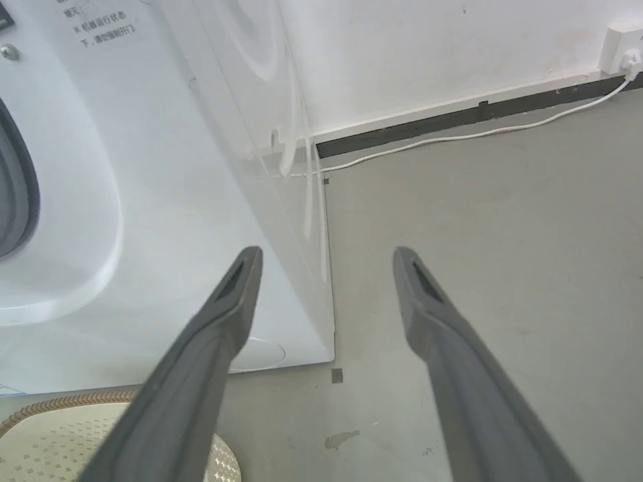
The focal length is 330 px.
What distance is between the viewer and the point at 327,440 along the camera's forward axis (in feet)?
1.386

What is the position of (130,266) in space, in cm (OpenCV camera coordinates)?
(-16.7, 2.2, 28.2)

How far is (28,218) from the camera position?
0.269 m

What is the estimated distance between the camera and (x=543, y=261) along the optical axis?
51.3 centimetres

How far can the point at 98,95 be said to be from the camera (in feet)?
0.574

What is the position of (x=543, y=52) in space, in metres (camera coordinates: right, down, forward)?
(0.455, -0.388, 0.656)

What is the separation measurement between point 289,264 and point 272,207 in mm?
56

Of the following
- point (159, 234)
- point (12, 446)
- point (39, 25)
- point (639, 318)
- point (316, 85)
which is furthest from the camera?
point (316, 85)

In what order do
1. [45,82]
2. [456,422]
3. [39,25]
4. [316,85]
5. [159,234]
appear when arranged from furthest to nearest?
[316,85] → [159,234] → [45,82] → [39,25] → [456,422]

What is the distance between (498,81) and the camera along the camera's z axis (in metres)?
0.697

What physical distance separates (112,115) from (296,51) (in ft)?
1.872

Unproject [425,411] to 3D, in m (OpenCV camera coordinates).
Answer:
(0.133, 0.218, 0.418)

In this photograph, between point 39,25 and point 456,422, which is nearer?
point 456,422

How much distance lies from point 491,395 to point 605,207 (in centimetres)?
66.6

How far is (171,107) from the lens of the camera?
182 millimetres

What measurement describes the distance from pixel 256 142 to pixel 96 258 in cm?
18.7

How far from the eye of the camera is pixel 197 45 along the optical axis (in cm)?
18.5

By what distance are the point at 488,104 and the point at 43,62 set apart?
790mm

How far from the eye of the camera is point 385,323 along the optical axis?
1.676 ft

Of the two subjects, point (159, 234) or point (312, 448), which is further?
point (312, 448)

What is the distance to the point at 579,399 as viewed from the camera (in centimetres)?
38.7

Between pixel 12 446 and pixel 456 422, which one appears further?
pixel 12 446

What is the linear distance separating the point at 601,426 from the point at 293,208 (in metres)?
0.431
